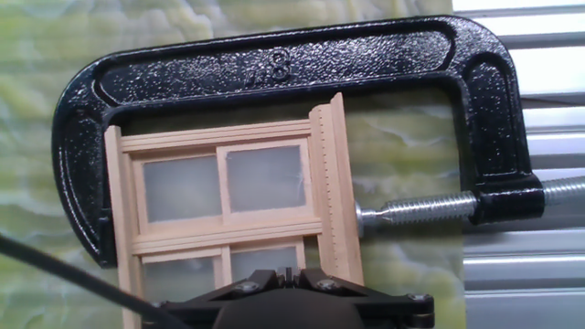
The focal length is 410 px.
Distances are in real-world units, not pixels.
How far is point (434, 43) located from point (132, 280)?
9.30 inches

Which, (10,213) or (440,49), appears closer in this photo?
(440,49)

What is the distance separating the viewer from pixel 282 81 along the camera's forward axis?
0.264 m

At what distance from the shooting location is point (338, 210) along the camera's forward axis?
24.8 cm

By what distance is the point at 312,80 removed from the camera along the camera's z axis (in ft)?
0.862

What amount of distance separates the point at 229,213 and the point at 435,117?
0.147 meters

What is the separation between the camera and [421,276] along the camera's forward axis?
0.878 ft

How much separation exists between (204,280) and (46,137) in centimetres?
14.5

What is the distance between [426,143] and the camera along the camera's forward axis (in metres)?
0.271

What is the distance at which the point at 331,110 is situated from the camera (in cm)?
25.2

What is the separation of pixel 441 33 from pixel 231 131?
146 mm

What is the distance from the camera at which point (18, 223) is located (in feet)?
0.922

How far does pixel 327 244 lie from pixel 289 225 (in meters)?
0.026

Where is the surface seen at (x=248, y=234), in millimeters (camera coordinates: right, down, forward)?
(-29, 45, 254)

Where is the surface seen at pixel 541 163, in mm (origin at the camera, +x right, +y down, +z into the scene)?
(159, 1, 268)

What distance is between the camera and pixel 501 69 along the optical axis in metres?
0.257

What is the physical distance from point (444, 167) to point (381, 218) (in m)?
0.060

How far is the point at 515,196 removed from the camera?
23.7cm

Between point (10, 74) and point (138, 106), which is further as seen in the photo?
point (10, 74)

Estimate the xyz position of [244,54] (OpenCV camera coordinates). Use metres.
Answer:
(-0.033, -0.069, 0.267)

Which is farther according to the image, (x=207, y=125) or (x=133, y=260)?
(x=207, y=125)
